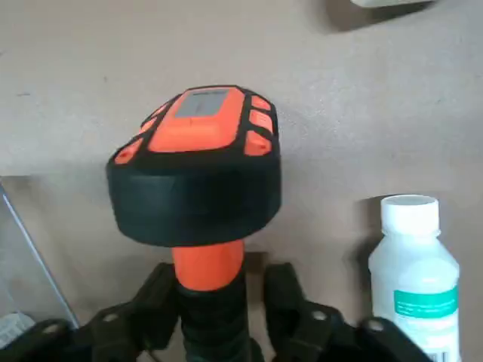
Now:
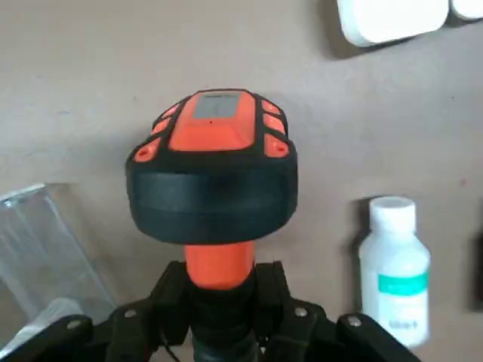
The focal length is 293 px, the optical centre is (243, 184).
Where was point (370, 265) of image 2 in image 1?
[383, 279]
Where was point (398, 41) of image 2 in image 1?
[412, 11]
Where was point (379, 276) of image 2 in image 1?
[396, 293]
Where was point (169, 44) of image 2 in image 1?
[144, 16]
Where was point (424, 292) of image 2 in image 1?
[454, 314]
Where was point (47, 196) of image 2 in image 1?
[3, 193]
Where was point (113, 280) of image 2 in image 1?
[77, 294]
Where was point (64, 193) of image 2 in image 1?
[23, 189]
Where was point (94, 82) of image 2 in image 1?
[59, 60]
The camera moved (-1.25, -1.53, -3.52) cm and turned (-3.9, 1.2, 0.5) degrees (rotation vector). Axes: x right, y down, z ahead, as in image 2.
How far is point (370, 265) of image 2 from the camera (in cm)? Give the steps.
Same point in image 1: (383, 279)
Lens distortion: small
Corrected for the turn = (383, 279) rotated by (3.9, -1.2, -0.5) degrees = (374, 255)
Disparity in y = 255 - 265 = -10 px
Pixels from centre = 255 - 184 = 71 px
Depth = (focal length × move down - pixels from centre × move ahead) / disparity = (293 × (-1.53) - 71 × (-3.52)) / (-10) = (-448.29 - (-249.92)) / (-10) = -198.37 / (-10) = 19.8 cm
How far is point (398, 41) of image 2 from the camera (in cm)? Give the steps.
Same point in image 1: (412, 11)
Lens distortion: small
Corrected for the turn = (412, 11) rotated by (3.9, -1.2, -0.5) degrees = (409, -16)
Disparity in y = -16 - 41 = -57 px
Pixels from centre = -16 - 184 = -200 px
Depth = (focal length × move down - pixels from centre × move ahead) / disparity = (293 × (-1.53) - (-200) × (-3.52)) / (-57) = (-448.29 - 704) / (-57) = -1152.29 / (-57) = 20.2 cm
